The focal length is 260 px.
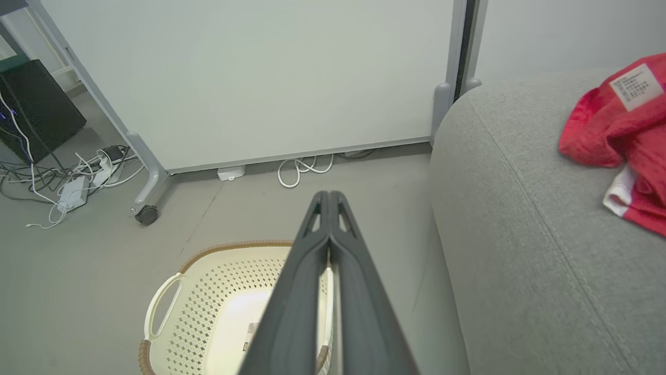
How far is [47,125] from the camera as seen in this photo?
1.473m

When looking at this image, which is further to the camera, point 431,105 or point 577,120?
point 431,105

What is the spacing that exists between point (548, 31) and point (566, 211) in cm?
60.2

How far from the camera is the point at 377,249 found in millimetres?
600

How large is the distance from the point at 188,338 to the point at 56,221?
36.47 inches

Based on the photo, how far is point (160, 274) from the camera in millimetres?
655

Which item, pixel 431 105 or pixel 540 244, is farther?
pixel 431 105

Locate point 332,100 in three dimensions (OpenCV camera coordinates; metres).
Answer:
(0.004, -0.235, 0.698)

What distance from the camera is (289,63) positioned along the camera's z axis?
0.637 metres

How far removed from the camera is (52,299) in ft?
2.153

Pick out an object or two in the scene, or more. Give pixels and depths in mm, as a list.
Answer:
- power strip (73,193): 1000 mm

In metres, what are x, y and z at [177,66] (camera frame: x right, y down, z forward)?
(-0.397, -0.310, 0.648)

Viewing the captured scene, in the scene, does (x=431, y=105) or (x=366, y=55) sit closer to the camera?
(x=366, y=55)

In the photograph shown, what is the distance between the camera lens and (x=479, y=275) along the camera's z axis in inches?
10.97

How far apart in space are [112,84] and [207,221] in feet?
1.520

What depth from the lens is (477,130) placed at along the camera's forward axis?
1.121ft

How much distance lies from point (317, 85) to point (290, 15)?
0.169 m

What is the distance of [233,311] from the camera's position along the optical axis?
53.0 cm
